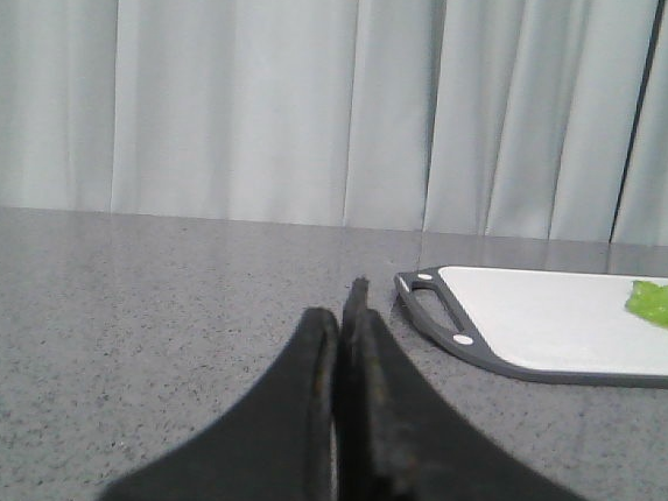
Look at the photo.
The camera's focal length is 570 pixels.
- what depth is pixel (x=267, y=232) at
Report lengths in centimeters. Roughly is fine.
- 75 centimeters
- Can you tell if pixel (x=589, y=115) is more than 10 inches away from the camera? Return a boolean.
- True
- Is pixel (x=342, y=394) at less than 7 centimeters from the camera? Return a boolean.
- False
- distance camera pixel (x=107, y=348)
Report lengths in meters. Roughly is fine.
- 0.40 meters
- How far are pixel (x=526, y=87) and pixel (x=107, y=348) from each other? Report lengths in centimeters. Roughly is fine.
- 63 centimeters
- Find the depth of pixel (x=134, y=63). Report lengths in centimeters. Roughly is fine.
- 73 centimeters
